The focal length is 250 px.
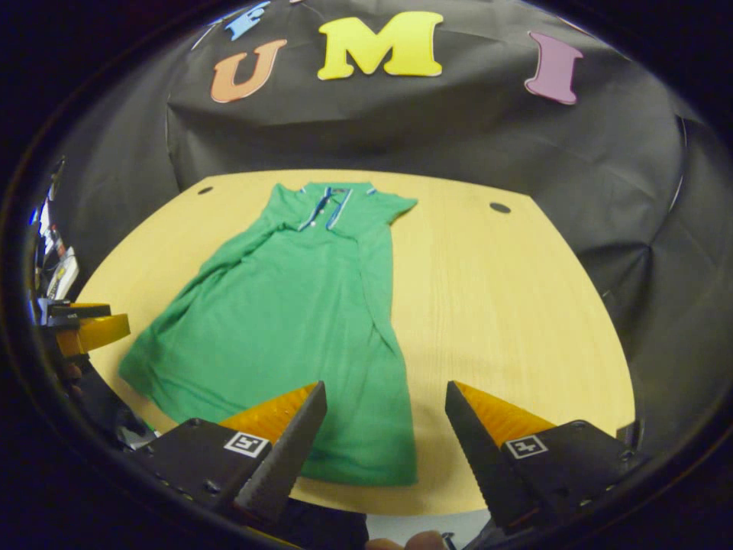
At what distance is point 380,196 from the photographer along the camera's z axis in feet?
1.621

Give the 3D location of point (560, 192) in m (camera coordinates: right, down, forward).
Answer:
(0.523, -0.265, 0.478)

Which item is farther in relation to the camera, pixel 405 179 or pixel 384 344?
pixel 405 179

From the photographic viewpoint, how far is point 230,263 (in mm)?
333

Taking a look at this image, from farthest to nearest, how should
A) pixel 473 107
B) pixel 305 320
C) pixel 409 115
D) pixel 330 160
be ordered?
pixel 330 160 → pixel 409 115 → pixel 473 107 → pixel 305 320

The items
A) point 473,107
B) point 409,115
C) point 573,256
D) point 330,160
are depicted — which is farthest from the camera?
point 330,160

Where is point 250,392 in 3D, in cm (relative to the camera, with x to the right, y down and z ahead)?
(-12.2, 13.3, 20.3)

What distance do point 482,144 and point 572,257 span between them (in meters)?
0.396

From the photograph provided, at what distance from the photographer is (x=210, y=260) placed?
1.062ft

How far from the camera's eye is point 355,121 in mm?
548

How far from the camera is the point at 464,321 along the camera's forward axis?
0.270 m

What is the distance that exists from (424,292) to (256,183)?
1.890 ft

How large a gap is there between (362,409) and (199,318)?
0.784 feet

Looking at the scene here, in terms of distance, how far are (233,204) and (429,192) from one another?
470 mm

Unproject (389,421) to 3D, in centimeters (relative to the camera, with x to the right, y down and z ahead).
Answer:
(1.8, 15.2, 18.7)

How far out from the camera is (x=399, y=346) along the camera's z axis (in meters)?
0.249

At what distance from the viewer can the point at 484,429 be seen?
0.079 m

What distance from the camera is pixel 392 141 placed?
0.576 meters

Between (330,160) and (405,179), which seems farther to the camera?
(330,160)

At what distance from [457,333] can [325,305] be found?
0.523 feet

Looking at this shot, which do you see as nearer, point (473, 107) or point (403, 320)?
point (403, 320)

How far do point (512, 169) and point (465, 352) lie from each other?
1.948 ft

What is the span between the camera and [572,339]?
233 millimetres
